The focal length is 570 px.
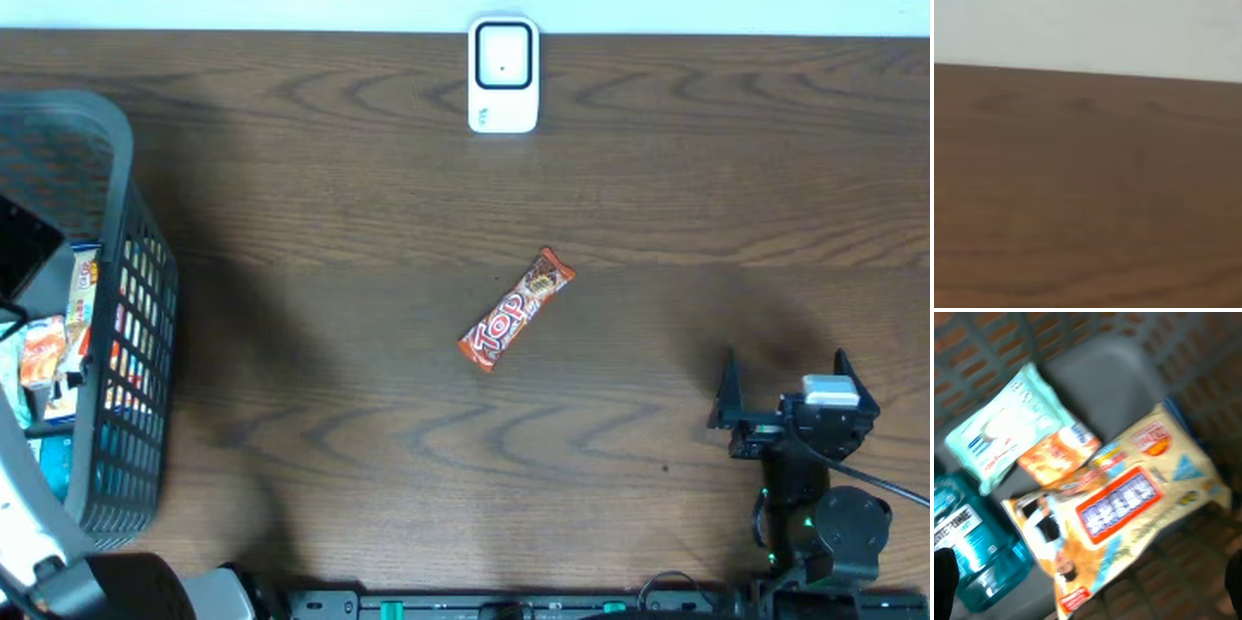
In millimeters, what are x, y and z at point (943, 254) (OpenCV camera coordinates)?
(-91, 63, 352)

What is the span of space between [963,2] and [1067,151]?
8.34 inches

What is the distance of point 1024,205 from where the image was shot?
40.8 cm

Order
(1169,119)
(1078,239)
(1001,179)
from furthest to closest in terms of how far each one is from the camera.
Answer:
(1169,119), (1001,179), (1078,239)

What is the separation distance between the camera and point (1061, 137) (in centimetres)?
50.1

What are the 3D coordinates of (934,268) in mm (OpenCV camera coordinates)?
(-94, 70, 340)

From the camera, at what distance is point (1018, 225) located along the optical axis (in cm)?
38.7

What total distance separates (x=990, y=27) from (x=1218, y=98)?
9.99 inches

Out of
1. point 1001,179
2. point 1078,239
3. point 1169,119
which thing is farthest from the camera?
point 1169,119

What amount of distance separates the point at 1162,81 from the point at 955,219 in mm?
336

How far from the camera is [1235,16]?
625 mm

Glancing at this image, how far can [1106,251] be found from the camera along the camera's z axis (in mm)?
377

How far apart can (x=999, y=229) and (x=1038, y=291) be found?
62 mm

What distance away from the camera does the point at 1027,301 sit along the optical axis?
328 mm

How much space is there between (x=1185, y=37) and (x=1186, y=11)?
0.03m

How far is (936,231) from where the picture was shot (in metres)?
0.37

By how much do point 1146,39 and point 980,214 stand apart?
0.32 metres

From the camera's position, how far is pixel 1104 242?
38.6 centimetres

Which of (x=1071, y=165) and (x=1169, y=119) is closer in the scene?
(x=1071, y=165)

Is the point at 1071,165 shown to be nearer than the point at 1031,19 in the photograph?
Yes

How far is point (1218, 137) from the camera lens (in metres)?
0.54

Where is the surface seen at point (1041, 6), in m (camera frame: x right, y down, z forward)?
(-0.049, -0.154, 0.589)

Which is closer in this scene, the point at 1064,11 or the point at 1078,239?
the point at 1078,239
